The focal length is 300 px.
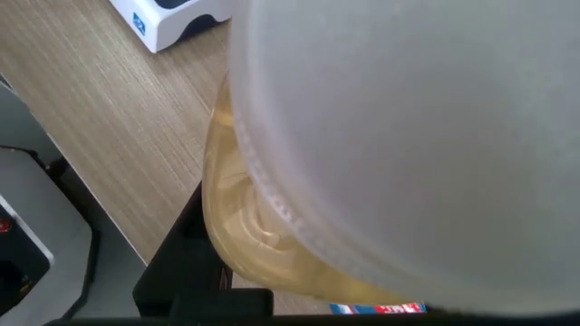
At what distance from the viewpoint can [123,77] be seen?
0.29m

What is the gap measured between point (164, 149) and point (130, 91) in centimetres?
6.7

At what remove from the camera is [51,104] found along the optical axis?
0.26 m

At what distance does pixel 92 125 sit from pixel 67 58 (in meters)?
0.07

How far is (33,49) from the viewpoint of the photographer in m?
0.26

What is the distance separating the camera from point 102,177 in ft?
0.85

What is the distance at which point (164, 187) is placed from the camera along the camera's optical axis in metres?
0.28

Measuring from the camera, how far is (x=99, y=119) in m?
0.27

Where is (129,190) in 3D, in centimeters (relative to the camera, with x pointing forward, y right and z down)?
(26.4, -14.4, 2.5)

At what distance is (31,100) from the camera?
0.25m

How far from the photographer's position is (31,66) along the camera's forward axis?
25.8 centimetres

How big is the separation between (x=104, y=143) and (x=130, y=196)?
5.4 cm

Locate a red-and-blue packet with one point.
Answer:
(376, 309)

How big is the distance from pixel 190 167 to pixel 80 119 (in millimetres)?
104

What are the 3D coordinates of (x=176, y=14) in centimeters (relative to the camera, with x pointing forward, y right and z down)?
(28.1, -10.8, -14.1)
